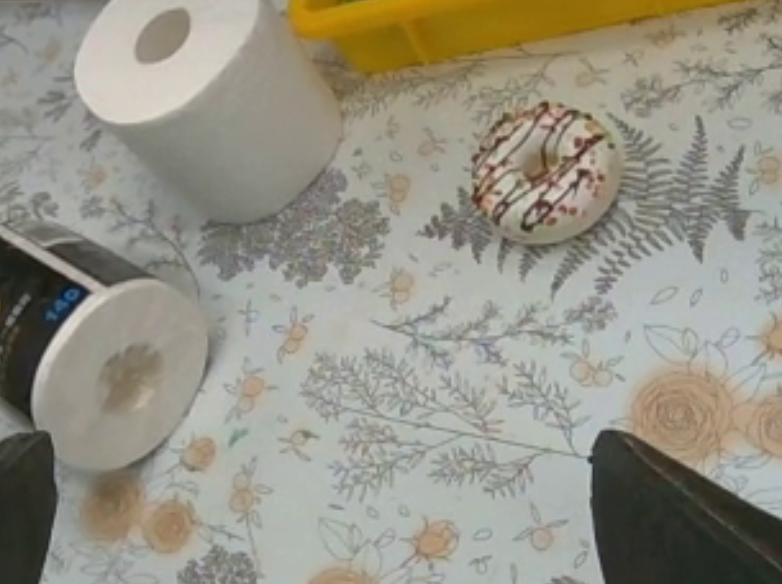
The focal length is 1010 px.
From the camera's view, is it untrue that the plain white paper towel roll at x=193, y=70 is not to the right of the white donut?
(A) yes
(B) no
Answer: B
Suppose the white donut is moved to where the plain white paper towel roll now sits. Which way does it go in the image, left or right?
(A) left
(B) right
Answer: A
To crop the white donut out of the photo while keeping the plain white paper towel roll, which edge should you trim from: bottom or top?
(A) top
(B) bottom
Answer: B
